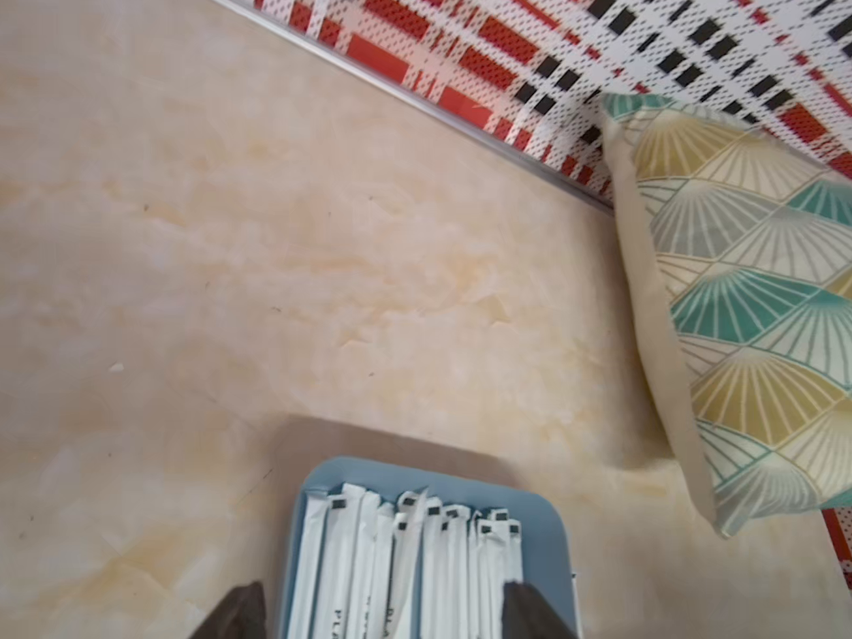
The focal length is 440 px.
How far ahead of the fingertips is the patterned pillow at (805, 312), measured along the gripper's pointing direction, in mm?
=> Around 254 mm to go.
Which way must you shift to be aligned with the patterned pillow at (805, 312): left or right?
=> Hmm, right.
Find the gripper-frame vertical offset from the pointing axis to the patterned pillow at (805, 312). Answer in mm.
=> Move the gripper 35 mm down.
